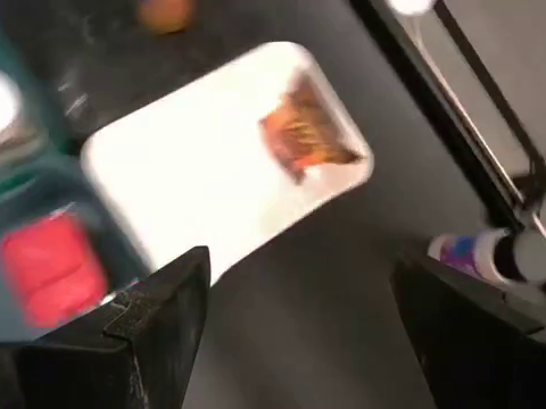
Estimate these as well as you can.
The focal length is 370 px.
Question: Sideways adjustment for the purple bottle?
Answer: Right 18.4 centimeters

Question: The orange-red packet: how far in front of the fingers, along the direction the hand points?
Answer: 19.4 centimeters

Question: From the wrist camera's point of view, how high or low is the orange-red packet relative to the gripper's aim?
Answer: Up 1.5 centimeters

